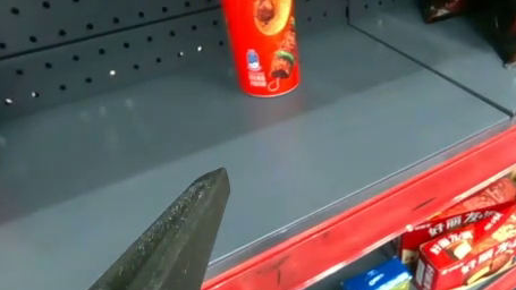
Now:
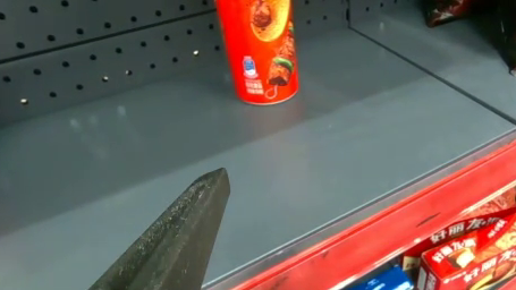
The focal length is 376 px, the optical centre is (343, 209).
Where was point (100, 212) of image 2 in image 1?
[111, 196]
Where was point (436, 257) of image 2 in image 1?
[433, 249]
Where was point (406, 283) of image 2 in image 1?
[405, 274]
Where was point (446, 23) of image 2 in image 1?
[442, 19]
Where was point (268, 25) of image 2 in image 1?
[270, 19]
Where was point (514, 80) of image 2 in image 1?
[507, 73]
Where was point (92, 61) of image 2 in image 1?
[101, 55]
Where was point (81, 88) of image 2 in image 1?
[90, 82]
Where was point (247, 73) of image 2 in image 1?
[251, 65]
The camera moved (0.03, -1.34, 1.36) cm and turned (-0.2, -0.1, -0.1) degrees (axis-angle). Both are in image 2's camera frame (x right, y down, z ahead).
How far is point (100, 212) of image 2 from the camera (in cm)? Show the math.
Same point in image 1: (111, 196)
Lens distortion: small
With the camera's turn undone = (111, 196) rotated by (0.2, 0.1, 0.1) degrees = (112, 194)
Disparity in y = 194 - 212 = -18 px
Pixels from centre = 194 - 209 = -15 px
Depth = (focal length · move down - pixels from centre · move ahead) / disparity = (376 · (-1.34) - (-15) · 1.36) / (-18) = (-503.84 - (-20.4)) / (-18) = -483.44 / (-18) = 26.9 cm
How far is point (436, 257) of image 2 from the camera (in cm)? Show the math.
Same point in image 1: (433, 249)
Lens distortion: small
With the camera's turn undone = (433, 249) rotated by (0.2, 0.1, 0.1) degrees = (434, 248)
Disparity in y = 248 - 257 = -9 px, too small to triangulate
Depth by eye ≈ 61.6 cm
